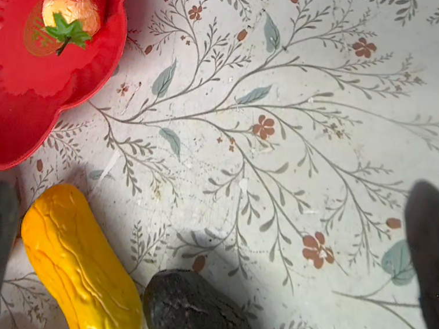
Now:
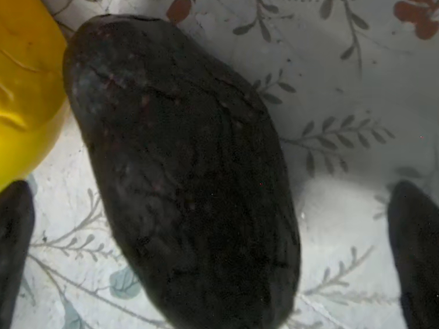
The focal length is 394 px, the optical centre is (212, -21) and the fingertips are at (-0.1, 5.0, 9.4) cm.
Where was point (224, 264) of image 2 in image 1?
out of view
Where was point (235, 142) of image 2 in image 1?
out of view
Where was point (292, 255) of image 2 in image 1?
out of view
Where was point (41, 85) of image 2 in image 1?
[129, 317]
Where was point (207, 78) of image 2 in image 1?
[214, 300]
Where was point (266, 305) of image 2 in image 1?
out of view
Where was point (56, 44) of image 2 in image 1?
[133, 292]
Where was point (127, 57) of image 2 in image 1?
[177, 292]
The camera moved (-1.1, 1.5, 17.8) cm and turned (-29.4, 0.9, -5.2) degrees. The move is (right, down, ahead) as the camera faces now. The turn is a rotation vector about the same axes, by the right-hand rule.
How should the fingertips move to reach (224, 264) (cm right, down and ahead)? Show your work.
Match in image 1: out of view, so can't triangulate
Depth by eye ≈ 8.9 cm
Right of the camera ≈ 0.3 cm
Down from the camera ≈ 6.1 cm
From the fingertips = (right, down, depth) - fingertips = (0.3, 6.1, 8.9) - (-0.1, 5.0, 9.4) = (0.4, 1.1, -0.5) cm
Between the fingers? yes
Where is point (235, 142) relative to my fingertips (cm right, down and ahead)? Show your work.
Match in image 1: out of view, so can't triangulate
Depth by eye ≈ 9.9 cm
Right of the camera ≈ 0.6 cm
Down from the camera ≈ 3.9 cm
From the fingertips = (right, down, depth) - fingertips = (0.6, 3.9, 9.9) - (-0.1, 5.0, 9.4) = (0.7, -1.1, 0.5) cm
Between the fingers? maybe
